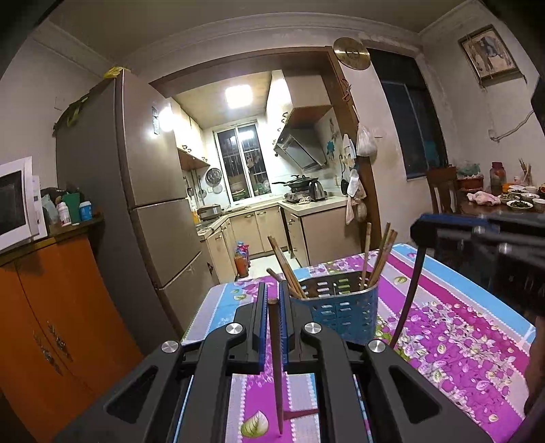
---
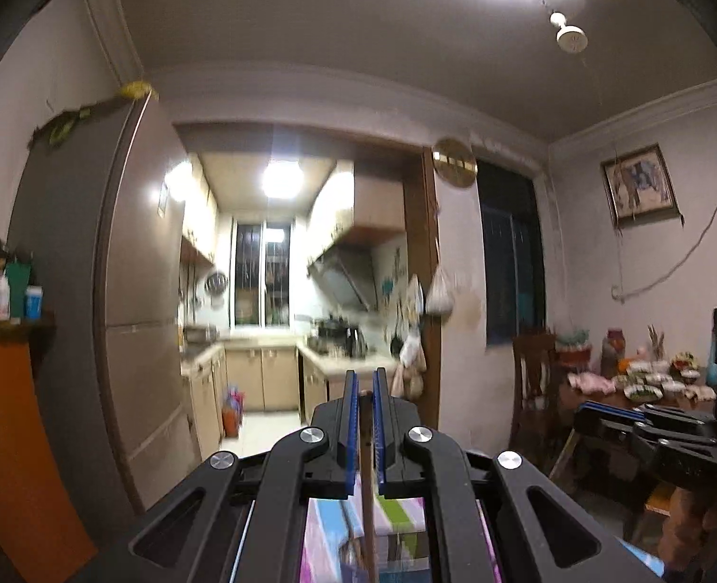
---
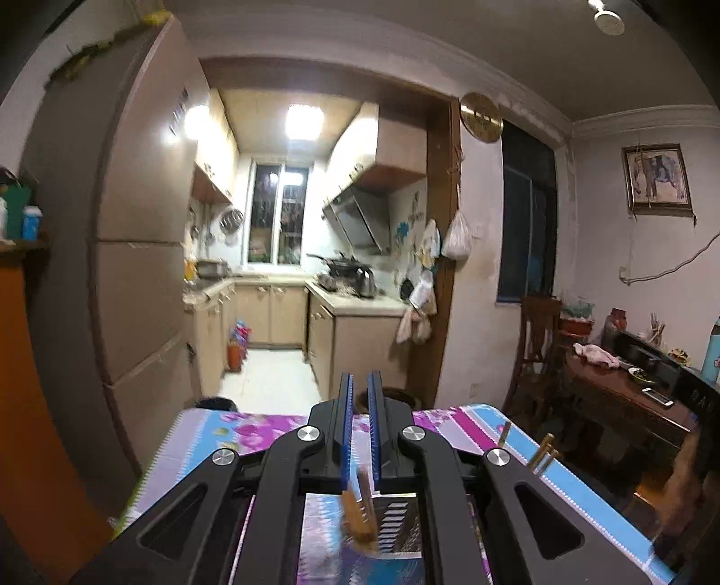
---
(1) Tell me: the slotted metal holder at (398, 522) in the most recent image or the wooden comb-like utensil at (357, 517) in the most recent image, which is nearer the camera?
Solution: The wooden comb-like utensil is in front.
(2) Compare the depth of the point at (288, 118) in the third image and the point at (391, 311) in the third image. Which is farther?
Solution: The farther one is the point at (288, 118) in the third image.
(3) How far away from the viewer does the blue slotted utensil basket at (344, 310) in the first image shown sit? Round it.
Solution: Approximately 30 centimeters.
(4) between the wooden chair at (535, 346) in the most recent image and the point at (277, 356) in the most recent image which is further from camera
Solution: The more distant is the point at (277, 356) in the most recent image.
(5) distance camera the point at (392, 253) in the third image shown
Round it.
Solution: 222 centimeters or so.
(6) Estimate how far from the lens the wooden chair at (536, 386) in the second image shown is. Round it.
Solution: It's 174 centimeters away.
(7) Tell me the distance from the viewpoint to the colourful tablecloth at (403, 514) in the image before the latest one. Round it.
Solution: It's roughly 47 centimeters from the lens.
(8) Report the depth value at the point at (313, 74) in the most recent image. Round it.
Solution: Maybe 109 centimeters.
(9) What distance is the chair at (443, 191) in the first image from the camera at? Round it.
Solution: It's about 145 centimeters away.
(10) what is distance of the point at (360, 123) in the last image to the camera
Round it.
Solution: Maybe 178 centimeters.
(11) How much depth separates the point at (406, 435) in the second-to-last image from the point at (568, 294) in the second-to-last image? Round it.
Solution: I'd say 190 centimeters.
